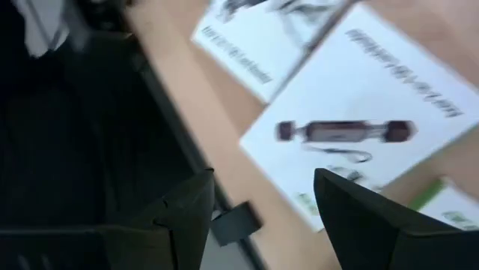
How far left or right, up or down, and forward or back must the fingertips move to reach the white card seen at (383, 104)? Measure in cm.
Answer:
right: 7.0, then up: 2.5, then forward: 3.7
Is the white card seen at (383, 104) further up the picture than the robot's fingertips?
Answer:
yes
